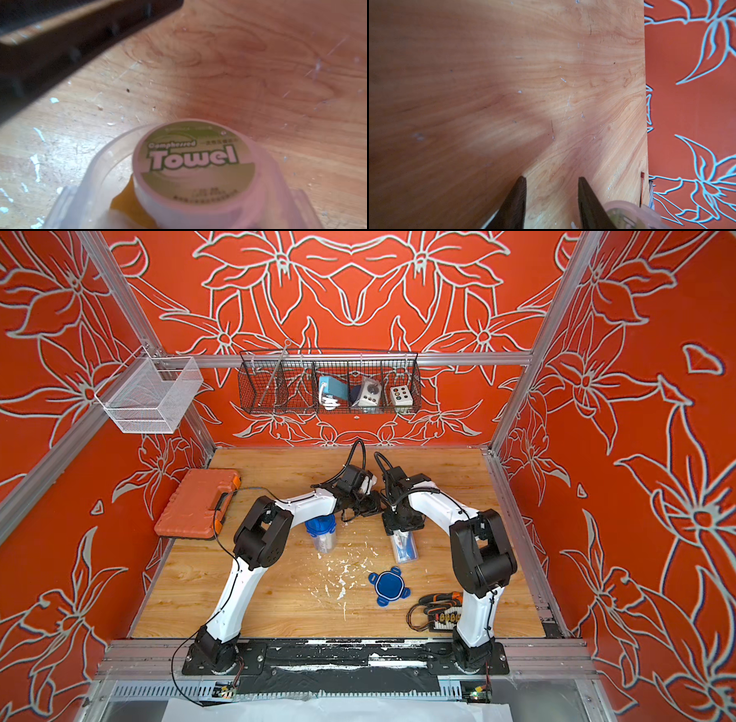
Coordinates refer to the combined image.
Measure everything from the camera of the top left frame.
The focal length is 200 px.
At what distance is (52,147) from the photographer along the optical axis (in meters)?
0.135

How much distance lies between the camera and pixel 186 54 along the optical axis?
11.8 centimetres

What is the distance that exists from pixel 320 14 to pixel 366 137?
3.19 inches

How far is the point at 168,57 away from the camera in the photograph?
0.391 feet

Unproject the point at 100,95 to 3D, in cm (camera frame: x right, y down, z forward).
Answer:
(-5.3, -1.1, 12.6)

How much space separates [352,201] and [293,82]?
99mm

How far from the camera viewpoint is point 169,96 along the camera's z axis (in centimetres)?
12.5

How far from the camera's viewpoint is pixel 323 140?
0.130m

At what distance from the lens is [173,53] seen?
0.119 meters

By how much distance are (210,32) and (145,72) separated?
0.140 ft

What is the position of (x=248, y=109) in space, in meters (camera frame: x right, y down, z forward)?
(0.041, -0.003, 0.126)

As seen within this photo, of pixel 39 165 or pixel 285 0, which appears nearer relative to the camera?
pixel 285 0

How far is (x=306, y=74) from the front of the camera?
0.120 m

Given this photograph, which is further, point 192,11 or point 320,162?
point 320,162

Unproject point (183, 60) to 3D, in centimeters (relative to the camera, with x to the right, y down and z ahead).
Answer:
(0.0, -3.0, 11.9)

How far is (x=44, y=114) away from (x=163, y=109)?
7.7 cm

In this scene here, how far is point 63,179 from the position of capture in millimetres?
142

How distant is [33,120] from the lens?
131 millimetres

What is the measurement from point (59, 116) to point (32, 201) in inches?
2.85

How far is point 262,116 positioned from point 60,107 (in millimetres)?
130
